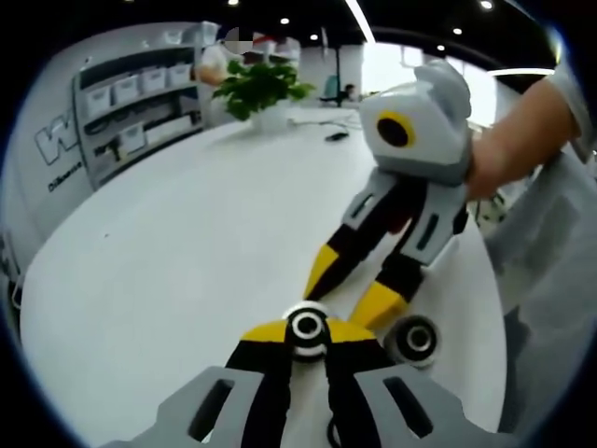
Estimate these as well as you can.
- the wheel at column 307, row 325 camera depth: 0.123 m.
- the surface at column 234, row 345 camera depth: 0.125 m.
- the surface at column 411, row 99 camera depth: 0.080 m.
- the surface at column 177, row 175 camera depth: 0.418 m.
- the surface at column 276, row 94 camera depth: 0.562 m.
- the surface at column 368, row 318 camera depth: 0.115 m.
